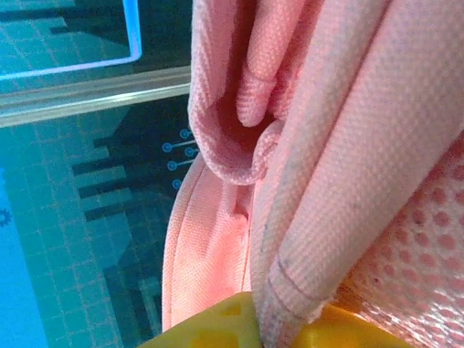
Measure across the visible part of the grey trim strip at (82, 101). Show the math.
True size ~ 5.0 cm
Edges: (80, 83), (84, 112)
Size in pixels = sqrt((84 - 80)**2 + (112 - 83)**2) = 29 px
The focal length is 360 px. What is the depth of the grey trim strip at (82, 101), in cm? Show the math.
Depth = focal length * true size / size in pixels = 360 * 5.0 / 29 = 62.1 cm
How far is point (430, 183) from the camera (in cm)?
6.7
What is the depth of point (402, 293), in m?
0.08
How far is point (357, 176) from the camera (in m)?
0.06
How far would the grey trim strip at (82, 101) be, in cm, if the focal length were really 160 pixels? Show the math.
Depth = focal length * true size / size in pixels = 160 * 5.0 / 29 = 27.6 cm
